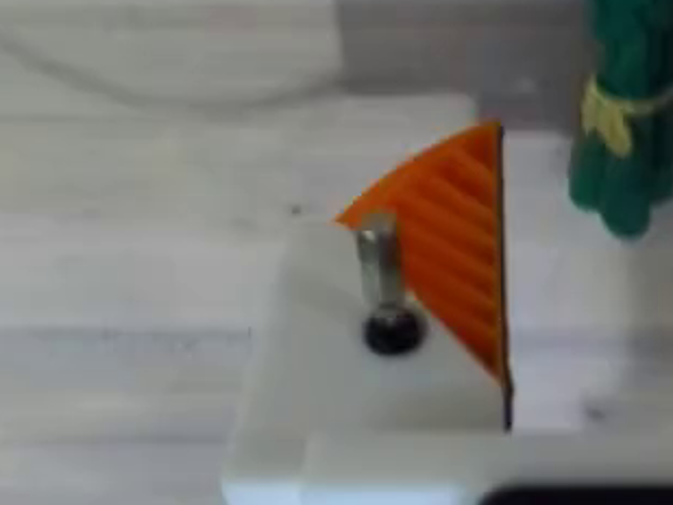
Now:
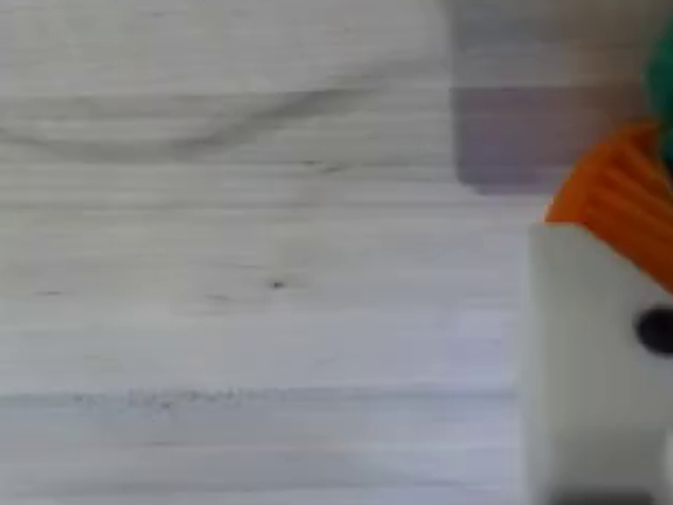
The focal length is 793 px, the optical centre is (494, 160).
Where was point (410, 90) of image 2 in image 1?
[415, 5]
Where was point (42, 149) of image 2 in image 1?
[81, 60]
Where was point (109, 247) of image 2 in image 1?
[137, 163]
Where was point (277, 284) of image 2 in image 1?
[296, 209]
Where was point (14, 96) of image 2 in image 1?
[58, 6]
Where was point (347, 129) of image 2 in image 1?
[357, 44]
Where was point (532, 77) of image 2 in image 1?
out of view
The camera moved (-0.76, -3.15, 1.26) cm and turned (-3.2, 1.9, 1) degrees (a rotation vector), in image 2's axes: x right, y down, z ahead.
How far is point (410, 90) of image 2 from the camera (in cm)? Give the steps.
Match in image 1: (415, 5)
Lens distortion: small
With the camera's turn undone = (415, 5) rotated by (3.2, -1.9, -1) degrees = (384, -41)
Shift in y = -41 - 90 = -131 px
Pixels from centre = -41 - 160 = -201 px
Depth = (focal length * move down - pixels from centre * move ahead) / shift = (793 * (-3.15) - (-201) * 1.26) / (-131) = (-2497.95 - (-253.26)) / (-131) = -2244.69 / (-131) = 17.1 cm
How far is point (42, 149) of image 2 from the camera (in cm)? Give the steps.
Match in image 1: (81, 60)
Lens distortion: small
With the camera's turn undone = (81, 60) rotated by (3.2, -1.9, -1) degrees = (41, 20)
Shift in y = 20 - 149 = -129 px
Pixels from centre = 20 - 160 = -140 px
Depth = (focal length * move down - pixels from centre * move ahead) / shift = (793 * (-3.15) - (-140) * 1.26) / (-129) = (-2497.95 - (-176.4)) / (-129) = -2321.55 / (-129) = 18.0 cm
